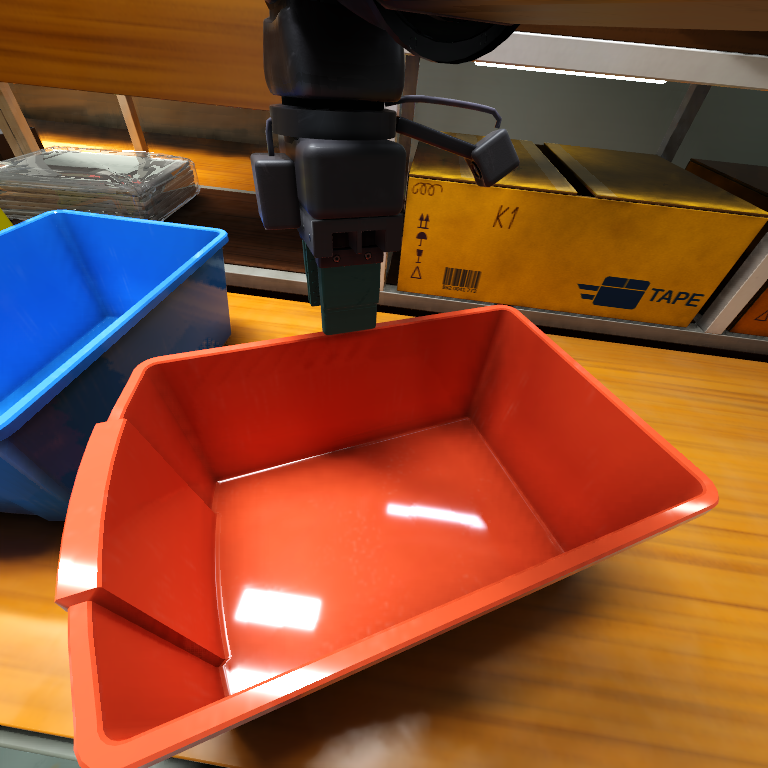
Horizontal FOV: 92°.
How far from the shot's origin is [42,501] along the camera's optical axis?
27.0cm

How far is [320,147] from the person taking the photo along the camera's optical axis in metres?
0.17

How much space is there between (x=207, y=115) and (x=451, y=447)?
4.979 ft

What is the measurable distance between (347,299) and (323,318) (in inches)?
0.85

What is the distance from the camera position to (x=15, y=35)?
1.355 feet

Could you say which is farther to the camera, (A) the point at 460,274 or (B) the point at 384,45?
(A) the point at 460,274

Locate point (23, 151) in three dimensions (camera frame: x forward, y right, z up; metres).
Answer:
(0.848, -0.830, 0.535)

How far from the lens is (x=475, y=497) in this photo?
1.126 feet

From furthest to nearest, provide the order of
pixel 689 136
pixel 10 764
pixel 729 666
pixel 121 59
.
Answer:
pixel 689 136 > pixel 10 764 > pixel 121 59 > pixel 729 666

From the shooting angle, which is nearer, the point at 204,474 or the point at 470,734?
the point at 470,734

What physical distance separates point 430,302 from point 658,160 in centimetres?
48.6

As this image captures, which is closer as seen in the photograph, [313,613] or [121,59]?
[313,613]

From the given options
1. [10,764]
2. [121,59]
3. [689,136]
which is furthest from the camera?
[689,136]

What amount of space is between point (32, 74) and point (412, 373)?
1.888 ft

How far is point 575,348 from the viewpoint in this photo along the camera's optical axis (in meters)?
0.54

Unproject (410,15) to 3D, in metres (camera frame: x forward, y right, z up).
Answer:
(0.117, 0.008, 0.117)

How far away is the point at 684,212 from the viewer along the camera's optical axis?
1.467 ft

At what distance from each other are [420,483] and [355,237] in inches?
9.18

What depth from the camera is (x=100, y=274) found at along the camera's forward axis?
1.538 ft

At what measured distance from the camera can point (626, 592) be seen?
29.3 centimetres

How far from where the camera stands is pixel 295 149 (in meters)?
0.19

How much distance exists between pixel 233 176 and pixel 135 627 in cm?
113.8

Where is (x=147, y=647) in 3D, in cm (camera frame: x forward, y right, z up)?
(17.2, -11.0, -12.3)
